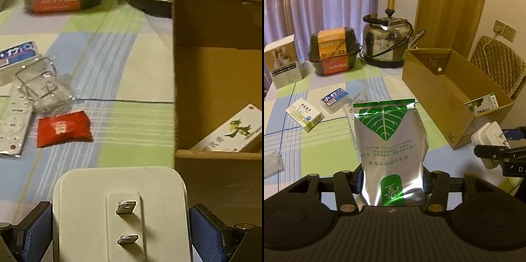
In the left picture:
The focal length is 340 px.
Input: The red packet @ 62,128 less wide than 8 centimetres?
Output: yes
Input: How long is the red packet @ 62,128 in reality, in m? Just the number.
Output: 0.071
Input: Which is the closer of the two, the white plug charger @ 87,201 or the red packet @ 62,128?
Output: white plug charger
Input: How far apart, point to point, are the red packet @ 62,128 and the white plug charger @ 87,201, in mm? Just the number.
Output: 296
